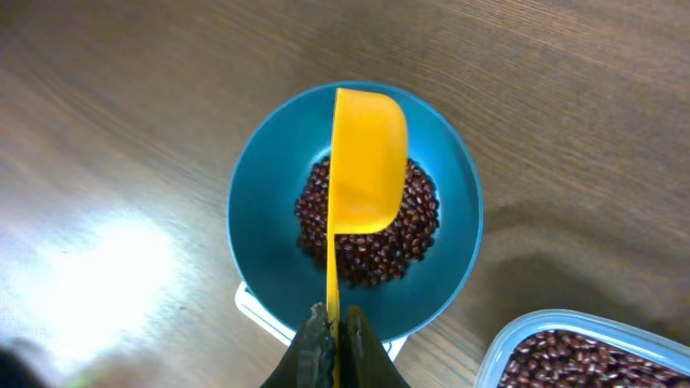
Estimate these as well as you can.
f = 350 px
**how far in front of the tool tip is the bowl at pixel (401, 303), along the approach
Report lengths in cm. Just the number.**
11.7

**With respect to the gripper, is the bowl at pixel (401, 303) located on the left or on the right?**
right

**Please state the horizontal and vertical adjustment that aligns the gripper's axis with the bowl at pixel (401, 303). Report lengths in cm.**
right by 4.1, then down by 9.9

